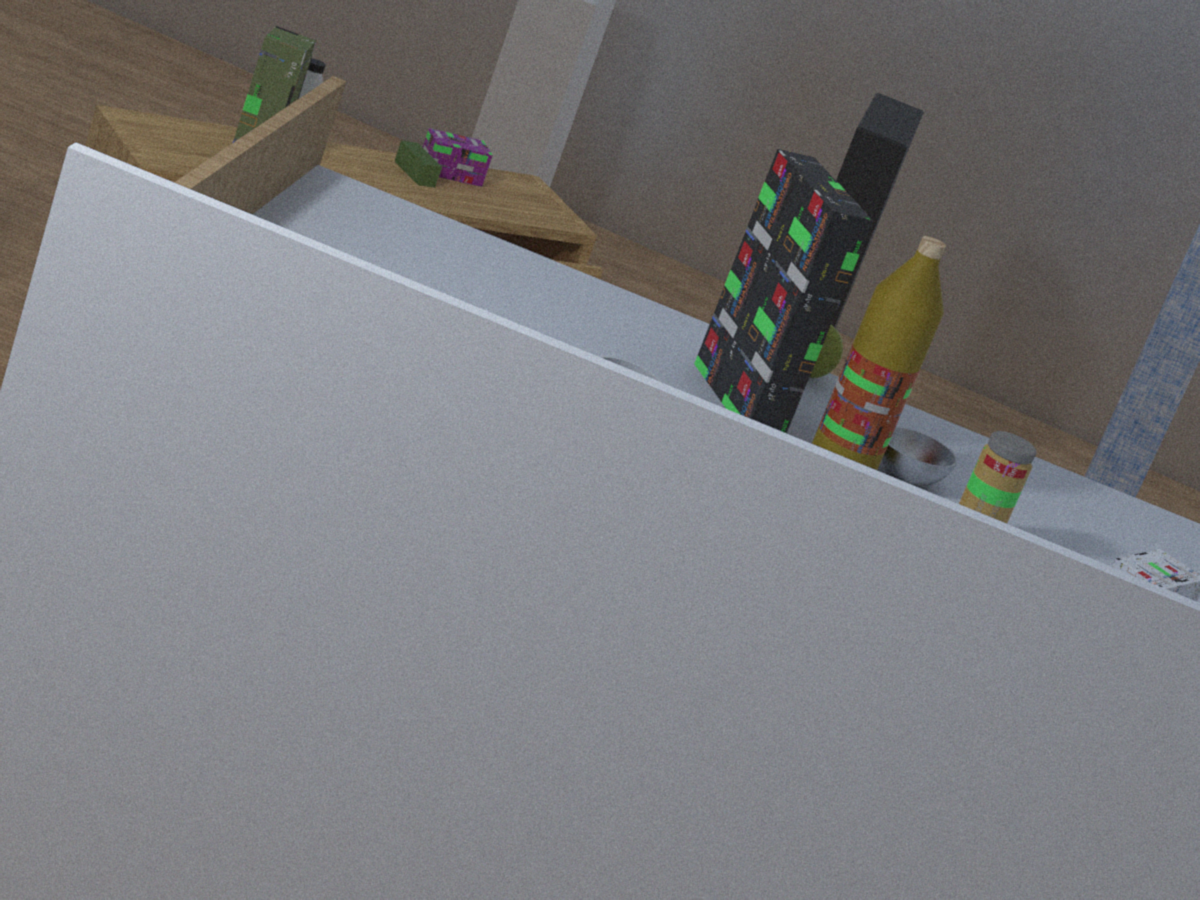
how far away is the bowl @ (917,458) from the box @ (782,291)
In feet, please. 1.0
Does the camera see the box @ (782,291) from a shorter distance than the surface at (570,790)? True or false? False
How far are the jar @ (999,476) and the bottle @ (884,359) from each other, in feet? 0.6
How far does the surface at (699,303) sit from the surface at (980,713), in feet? 12.6
